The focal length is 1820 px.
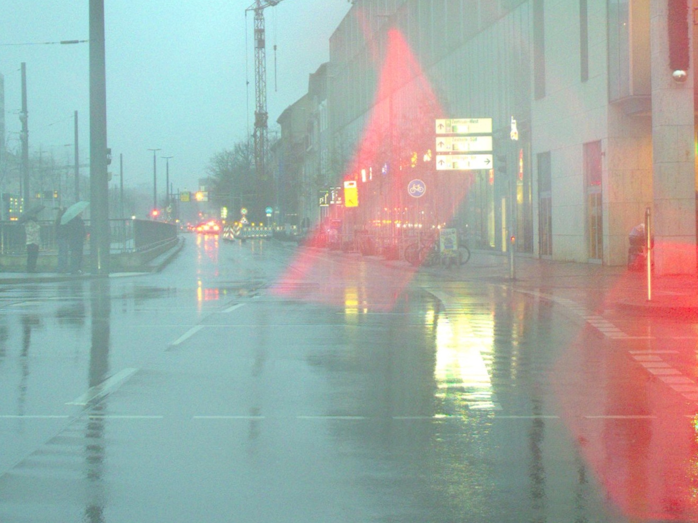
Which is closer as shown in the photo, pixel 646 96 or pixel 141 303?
pixel 646 96

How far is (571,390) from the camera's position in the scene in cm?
5658

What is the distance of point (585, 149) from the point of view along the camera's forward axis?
56.1 metres

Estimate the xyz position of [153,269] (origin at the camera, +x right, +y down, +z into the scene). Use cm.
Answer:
(-537, 23, 4976)

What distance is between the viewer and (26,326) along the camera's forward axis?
129ft

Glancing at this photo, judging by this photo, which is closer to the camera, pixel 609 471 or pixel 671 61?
pixel 671 61

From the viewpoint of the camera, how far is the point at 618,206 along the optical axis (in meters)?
51.6

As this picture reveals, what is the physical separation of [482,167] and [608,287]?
5406 mm

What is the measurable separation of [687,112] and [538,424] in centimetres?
1439

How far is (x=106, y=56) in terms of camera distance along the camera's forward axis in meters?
45.5

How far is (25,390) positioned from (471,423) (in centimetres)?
2069

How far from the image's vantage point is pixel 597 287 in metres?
56.9

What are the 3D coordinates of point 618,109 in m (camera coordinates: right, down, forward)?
(8.33, -4.68, 56.21)

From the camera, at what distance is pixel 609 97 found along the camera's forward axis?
52789 millimetres

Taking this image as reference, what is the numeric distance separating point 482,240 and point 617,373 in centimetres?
750

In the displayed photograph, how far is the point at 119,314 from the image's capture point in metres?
45.6

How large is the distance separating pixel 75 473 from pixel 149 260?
42.5m

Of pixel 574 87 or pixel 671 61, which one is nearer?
pixel 671 61

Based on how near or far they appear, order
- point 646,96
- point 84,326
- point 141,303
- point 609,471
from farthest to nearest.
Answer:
point 609,471 > point 141,303 > point 646,96 > point 84,326

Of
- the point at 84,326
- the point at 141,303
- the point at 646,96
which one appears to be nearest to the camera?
the point at 84,326

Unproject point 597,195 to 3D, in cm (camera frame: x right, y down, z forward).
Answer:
(744, -197, 5453)

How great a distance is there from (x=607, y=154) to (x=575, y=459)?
9.43 meters

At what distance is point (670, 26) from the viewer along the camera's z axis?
150ft
